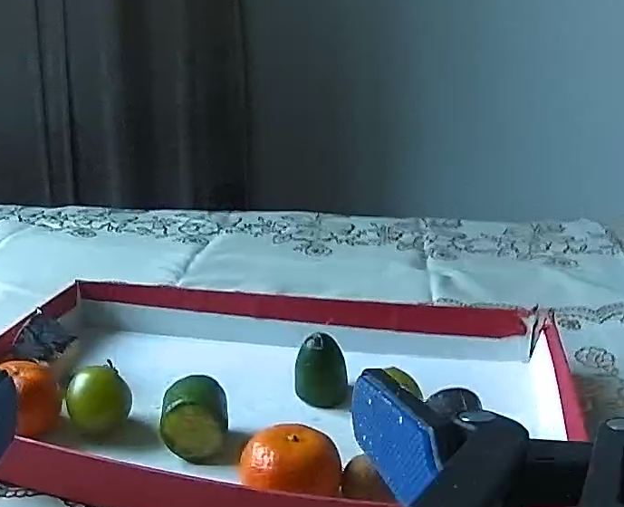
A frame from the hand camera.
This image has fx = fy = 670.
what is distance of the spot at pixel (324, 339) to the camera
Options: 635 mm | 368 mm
368 mm
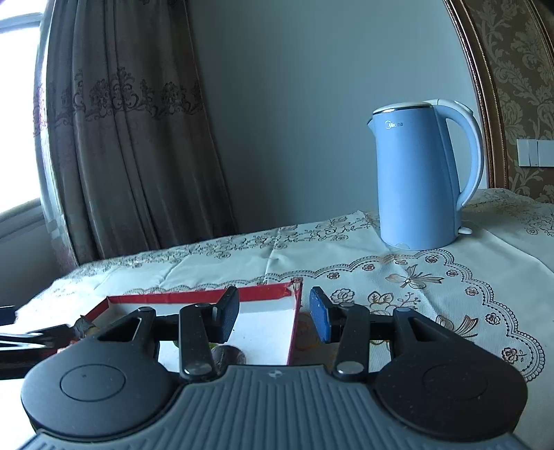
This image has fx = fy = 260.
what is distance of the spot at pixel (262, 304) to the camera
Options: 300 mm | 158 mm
300 mm
